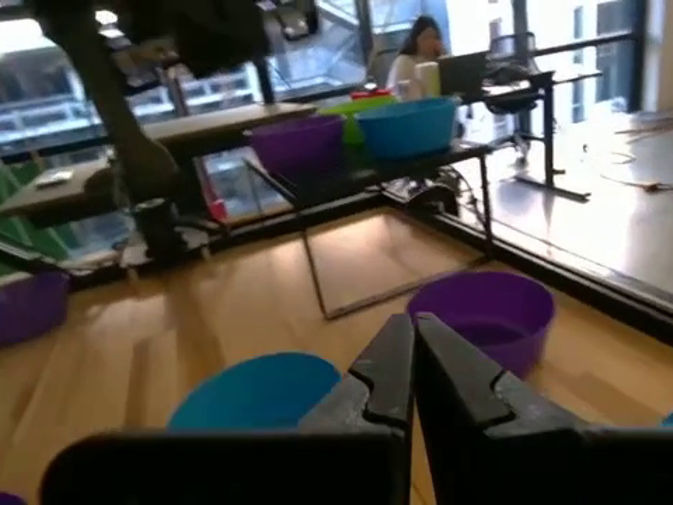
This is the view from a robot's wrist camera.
From the viewpoint of this photo, the spot at pixel (117,303) is 62 centimetres away.
Of the spot at pixel (581,59) and the spot at pixel (446,232), the one in front from the camera's view is the spot at pixel (446,232).
From where the picture was taken, the spot at pixel (279,299) is about 54 centimetres away.
